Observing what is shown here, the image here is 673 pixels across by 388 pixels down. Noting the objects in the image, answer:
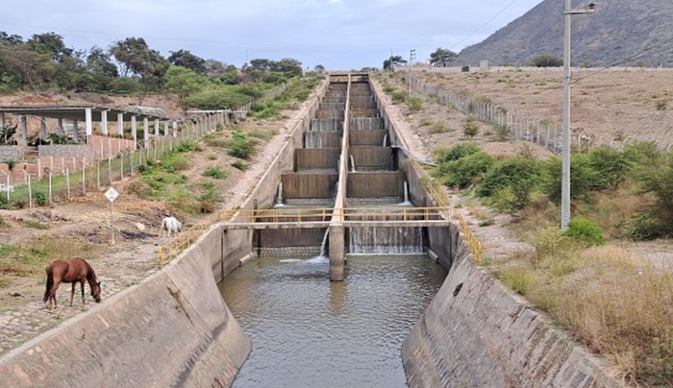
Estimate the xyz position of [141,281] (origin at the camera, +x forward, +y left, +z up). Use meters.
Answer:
(16.75, 5.02, -2.27)

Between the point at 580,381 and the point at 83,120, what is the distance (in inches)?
1807

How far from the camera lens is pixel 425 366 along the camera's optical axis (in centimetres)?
1592

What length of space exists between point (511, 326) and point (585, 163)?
14375 millimetres

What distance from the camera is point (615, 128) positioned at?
4649cm

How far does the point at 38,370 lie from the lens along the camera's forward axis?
1016 cm

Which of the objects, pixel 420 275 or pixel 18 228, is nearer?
pixel 18 228

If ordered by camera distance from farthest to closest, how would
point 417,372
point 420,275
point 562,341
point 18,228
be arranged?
point 420,275, point 18,228, point 417,372, point 562,341

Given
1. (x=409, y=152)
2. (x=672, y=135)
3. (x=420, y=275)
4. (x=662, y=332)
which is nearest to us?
(x=662, y=332)

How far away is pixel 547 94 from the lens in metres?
72.8

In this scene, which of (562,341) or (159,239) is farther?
(159,239)

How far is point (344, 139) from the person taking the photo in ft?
174

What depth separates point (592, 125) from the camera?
49.0 meters

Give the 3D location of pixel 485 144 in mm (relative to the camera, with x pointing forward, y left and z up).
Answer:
(45317, -10496, 3496)

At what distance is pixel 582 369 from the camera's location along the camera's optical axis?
8.82 m

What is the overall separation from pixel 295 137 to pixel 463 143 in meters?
17.0

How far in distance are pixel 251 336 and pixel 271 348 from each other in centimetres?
145

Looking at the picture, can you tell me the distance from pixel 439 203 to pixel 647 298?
22.8 meters

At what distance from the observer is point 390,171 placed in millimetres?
50741

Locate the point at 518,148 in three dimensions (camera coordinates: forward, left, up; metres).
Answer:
(42.21, -12.01, 3.01)

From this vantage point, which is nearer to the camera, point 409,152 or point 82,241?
point 82,241

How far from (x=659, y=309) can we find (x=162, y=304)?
11.8 m

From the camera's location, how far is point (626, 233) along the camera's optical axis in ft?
59.9
